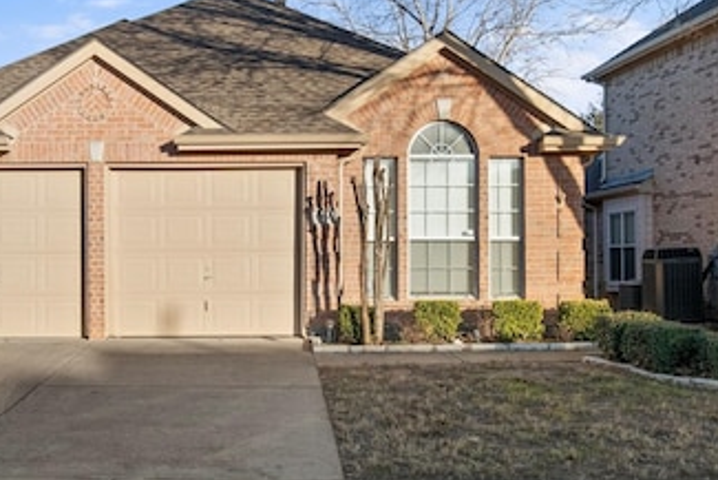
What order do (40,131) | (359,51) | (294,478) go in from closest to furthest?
(294,478)
(40,131)
(359,51)

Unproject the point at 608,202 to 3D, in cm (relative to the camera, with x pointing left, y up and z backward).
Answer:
(-564, 86, -2084)

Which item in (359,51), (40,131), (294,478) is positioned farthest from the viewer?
(359,51)

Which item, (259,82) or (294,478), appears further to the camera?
(259,82)

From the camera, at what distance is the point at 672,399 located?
9110mm

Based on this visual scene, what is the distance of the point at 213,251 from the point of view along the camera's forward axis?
12.6 m

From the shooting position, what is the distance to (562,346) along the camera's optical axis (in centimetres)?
1239

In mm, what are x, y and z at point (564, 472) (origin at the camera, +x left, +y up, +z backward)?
(-1498, -1713, -6678)

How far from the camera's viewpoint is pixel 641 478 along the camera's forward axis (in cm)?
658

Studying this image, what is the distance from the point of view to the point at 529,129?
13616mm

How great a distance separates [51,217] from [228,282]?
9.03ft

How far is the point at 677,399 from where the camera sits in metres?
9.11

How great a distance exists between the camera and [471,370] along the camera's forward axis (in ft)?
34.4

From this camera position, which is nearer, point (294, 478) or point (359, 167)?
point (294, 478)

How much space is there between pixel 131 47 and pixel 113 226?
4.57 metres

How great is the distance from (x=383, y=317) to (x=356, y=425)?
4.81 meters

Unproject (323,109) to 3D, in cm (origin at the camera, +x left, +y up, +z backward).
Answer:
(55, 197, -1331)

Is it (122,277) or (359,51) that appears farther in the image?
(359,51)

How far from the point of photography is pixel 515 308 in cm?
1275

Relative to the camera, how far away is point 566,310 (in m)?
12.9

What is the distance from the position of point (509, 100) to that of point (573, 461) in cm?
770

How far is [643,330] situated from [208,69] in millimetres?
8232

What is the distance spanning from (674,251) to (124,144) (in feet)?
35.9
